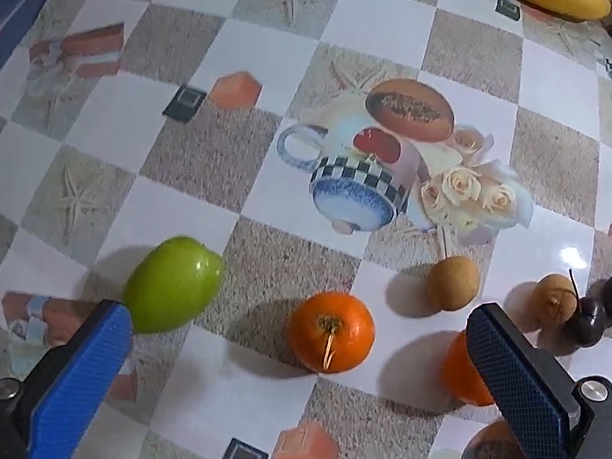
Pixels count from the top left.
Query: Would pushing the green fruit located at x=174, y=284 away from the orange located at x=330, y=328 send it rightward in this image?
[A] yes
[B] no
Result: [B]
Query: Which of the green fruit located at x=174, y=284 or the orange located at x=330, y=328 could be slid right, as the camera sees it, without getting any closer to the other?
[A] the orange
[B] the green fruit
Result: [A]
